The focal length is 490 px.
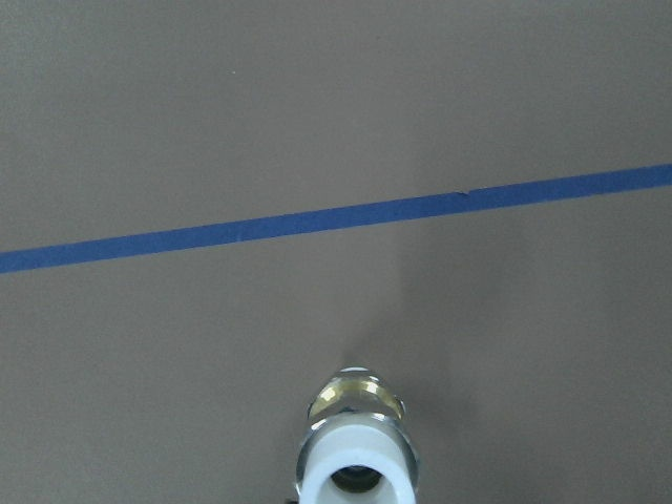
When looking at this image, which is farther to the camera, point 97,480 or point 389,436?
point 97,480

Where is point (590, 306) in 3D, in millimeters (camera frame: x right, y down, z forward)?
(119, 24, 228)

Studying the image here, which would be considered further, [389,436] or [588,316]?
[588,316]

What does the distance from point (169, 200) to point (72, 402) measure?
0.364ft

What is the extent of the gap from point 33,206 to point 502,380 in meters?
0.242

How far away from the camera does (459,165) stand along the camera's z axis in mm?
229

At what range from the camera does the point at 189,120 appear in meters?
0.235

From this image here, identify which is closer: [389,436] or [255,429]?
[389,436]

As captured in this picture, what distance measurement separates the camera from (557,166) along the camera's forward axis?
0.228m

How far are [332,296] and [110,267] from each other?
10.9 cm

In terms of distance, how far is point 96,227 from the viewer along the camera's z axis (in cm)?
23.7

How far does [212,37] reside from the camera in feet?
0.766

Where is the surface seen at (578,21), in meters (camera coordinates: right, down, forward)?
(0.113, -0.108, 0.226)

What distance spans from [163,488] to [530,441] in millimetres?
179

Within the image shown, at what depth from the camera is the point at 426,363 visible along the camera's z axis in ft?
0.760

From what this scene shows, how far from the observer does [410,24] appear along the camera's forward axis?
22.9cm

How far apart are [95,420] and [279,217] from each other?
0.135 m

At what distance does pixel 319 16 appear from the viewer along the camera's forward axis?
23.1 cm

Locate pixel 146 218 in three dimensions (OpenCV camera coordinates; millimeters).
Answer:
(-92, -17, 236)

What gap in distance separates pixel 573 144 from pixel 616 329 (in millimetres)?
89

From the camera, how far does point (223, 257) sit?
235 mm
